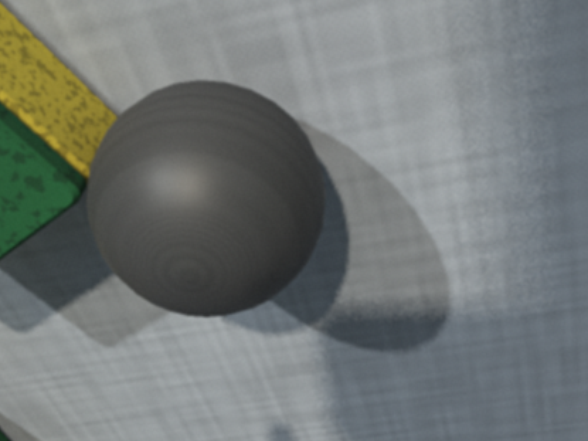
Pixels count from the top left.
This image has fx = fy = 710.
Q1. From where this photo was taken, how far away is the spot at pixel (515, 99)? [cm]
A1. 15.2

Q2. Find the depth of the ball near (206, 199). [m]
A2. 0.120

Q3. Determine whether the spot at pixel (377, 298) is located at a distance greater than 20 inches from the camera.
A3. Nope.

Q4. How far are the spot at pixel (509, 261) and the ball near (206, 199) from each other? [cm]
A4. 9.1

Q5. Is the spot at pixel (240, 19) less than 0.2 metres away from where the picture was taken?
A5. Yep.

